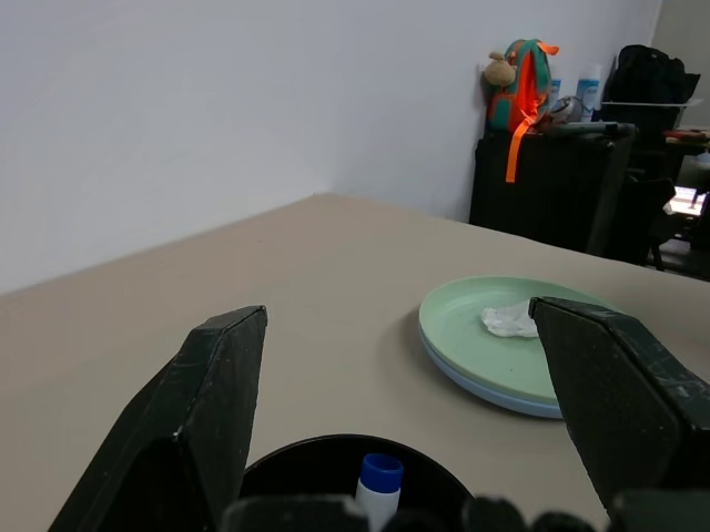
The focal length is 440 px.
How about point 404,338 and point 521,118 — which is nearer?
point 404,338

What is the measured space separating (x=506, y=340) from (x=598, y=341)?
32.2cm

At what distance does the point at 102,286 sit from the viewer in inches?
19.25

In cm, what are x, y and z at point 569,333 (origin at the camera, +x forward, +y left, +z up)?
(8.8, -4.3, -1.3)

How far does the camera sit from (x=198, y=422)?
63mm

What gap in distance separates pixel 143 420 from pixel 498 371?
32.1 centimetres

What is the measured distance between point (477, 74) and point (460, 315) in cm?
83.5

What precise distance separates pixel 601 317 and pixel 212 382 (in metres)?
0.069

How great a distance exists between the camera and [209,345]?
0.075m

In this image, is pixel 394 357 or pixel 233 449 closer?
pixel 233 449

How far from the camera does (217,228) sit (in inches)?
26.36

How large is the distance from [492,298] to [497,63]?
2.659 ft

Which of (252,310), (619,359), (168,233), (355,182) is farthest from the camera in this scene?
(355,182)

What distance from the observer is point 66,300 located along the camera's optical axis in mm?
461

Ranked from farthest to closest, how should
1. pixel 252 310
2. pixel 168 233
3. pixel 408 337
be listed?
pixel 168 233 → pixel 408 337 → pixel 252 310

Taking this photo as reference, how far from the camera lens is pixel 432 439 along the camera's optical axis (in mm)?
295

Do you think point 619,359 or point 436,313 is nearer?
point 619,359

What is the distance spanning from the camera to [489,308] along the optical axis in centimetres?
41.8

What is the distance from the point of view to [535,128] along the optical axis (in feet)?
3.448

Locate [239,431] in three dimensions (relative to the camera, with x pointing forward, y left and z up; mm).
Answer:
(80, 21, -30)

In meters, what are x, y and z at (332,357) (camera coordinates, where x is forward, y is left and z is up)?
(0.374, 0.021, -0.077)

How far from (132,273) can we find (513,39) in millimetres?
1067

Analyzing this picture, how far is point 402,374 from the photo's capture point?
13.95 inches
